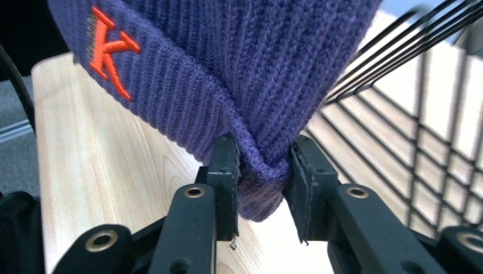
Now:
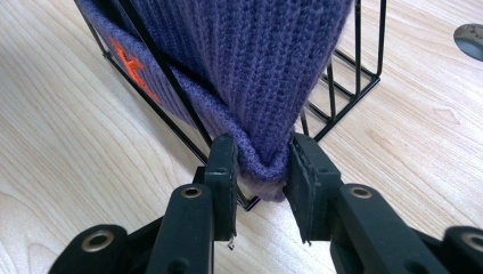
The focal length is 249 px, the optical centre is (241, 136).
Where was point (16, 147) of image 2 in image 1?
hidden
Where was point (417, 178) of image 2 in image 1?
out of view
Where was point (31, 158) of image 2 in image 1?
hidden
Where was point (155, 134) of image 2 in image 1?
hidden
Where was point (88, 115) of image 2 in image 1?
hidden
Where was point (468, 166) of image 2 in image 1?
out of view
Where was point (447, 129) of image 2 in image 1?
out of view
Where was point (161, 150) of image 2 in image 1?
hidden
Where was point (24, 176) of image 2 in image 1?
hidden
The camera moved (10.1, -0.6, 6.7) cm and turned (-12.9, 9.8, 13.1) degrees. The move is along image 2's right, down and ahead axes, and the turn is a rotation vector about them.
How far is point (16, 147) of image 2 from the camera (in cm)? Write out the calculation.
Match in image 1: hidden, so can't triangulate
Estimated depth ≈ 19.2 cm
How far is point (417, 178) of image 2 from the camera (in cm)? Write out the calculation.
Match in image 1: out of view, so can't triangulate
Estimated depth ≈ 17.9 cm
